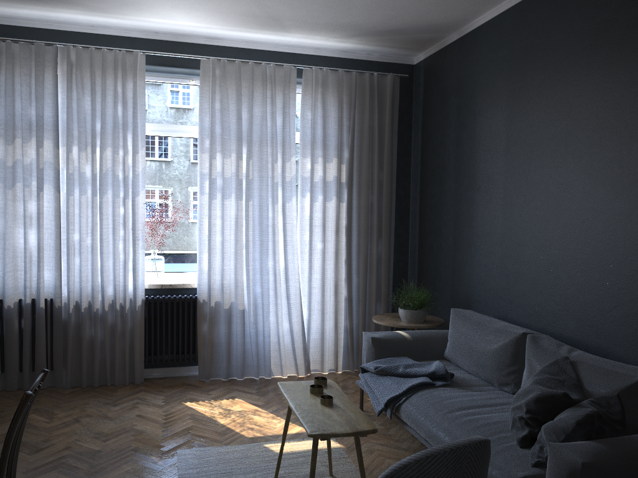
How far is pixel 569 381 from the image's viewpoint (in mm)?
2662

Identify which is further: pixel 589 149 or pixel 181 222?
pixel 181 222

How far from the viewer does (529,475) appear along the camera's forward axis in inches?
89.6

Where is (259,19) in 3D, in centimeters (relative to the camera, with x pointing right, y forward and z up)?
(-47, 437, 181)

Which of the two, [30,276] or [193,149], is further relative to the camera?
[193,149]

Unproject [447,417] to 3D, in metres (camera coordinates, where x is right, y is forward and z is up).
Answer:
(0.69, 2.97, -0.91)

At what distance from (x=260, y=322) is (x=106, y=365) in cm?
133

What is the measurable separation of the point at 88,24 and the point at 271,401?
342cm

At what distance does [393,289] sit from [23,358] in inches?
131

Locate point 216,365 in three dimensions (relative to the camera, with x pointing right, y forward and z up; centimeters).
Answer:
(-90, 488, -104)

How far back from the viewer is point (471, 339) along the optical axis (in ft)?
12.0

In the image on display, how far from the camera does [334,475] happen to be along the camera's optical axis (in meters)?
3.10

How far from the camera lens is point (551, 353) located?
9.82ft

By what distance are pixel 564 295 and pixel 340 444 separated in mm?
1672

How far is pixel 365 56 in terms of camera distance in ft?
17.2

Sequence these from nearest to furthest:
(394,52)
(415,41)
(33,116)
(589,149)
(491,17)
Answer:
(589,149), (491,17), (33,116), (415,41), (394,52)

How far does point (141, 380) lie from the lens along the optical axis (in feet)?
15.4

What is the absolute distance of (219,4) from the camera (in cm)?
406

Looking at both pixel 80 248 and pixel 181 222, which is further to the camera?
pixel 181 222

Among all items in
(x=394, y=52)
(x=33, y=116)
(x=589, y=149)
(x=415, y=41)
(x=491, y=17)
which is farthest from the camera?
(x=394, y=52)

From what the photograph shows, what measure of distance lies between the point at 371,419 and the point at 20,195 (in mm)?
3253

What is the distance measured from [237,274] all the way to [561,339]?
8.70 ft

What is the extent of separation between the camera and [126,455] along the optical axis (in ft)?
10.9
